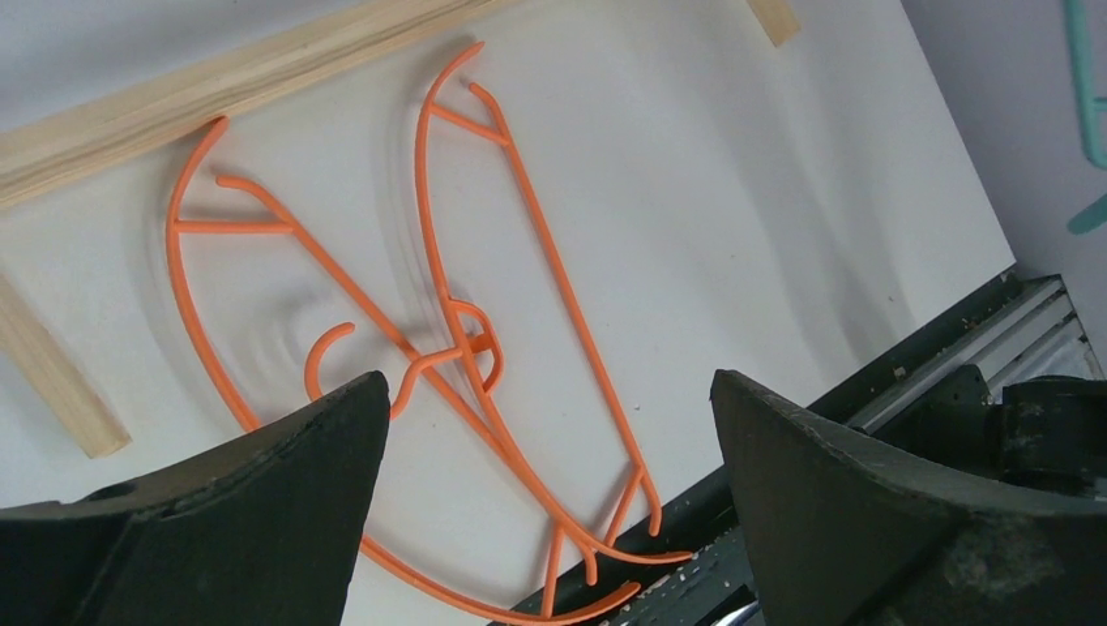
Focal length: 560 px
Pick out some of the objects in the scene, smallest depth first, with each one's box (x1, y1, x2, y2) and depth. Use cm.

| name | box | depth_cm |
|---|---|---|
| wooden strip | [0, 273, 131, 458] | 26.8 |
| wooden strip | [0, 0, 513, 209] | 28.5 |
| orange plastic hanger | [166, 47, 689, 623] | 35.9 |

